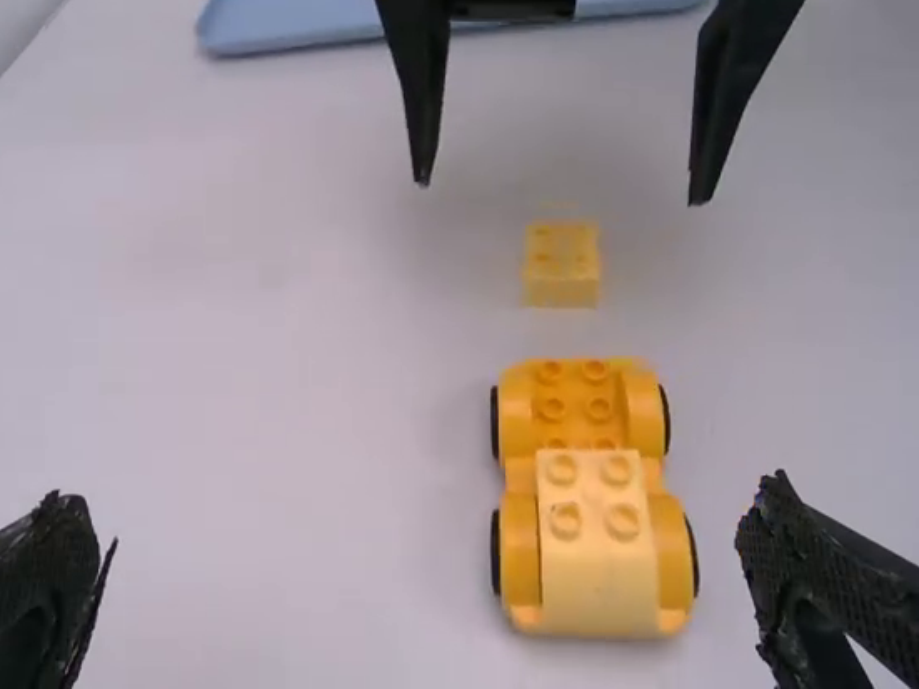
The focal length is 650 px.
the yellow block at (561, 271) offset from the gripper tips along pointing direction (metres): 0.186
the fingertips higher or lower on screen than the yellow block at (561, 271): lower
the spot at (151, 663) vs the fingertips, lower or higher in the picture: lower
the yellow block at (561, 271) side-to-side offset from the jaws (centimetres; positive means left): -6.6
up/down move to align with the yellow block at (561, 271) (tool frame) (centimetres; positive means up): -4.2
